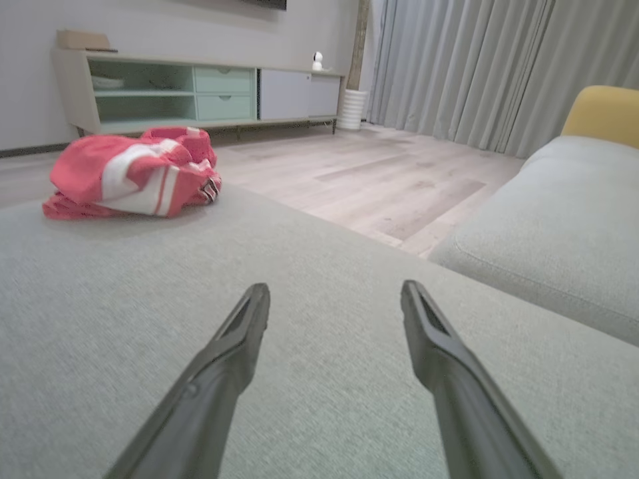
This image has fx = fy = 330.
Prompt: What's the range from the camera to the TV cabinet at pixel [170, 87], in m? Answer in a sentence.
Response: The TV cabinet at pixel [170, 87] lies at roughly 2.09 meters from the camera.

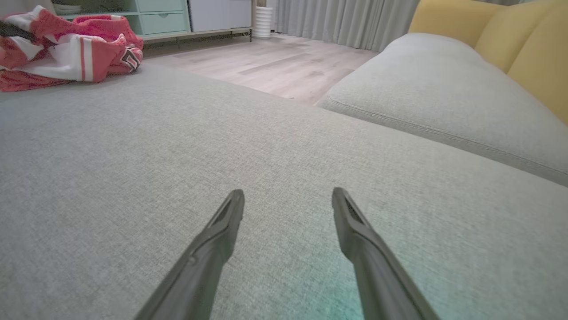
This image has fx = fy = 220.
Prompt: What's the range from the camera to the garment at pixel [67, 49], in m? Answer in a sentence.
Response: The garment at pixel [67, 49] lies at roughly 0.26 meters from the camera.

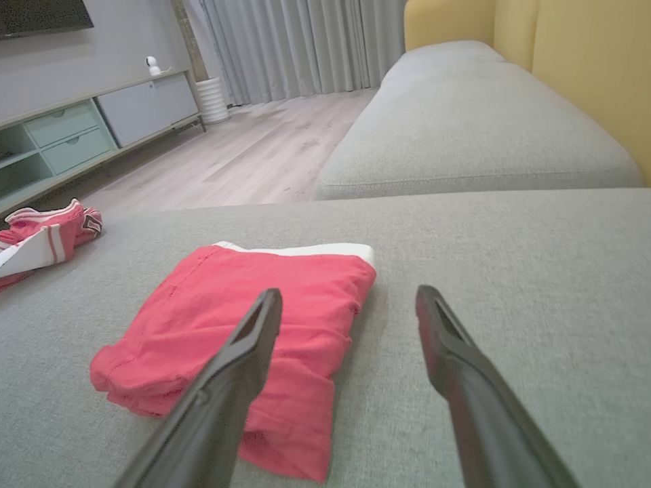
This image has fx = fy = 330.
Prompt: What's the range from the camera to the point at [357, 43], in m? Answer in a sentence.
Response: The point at [357, 43] lies at roughly 3.40 meters from the camera.

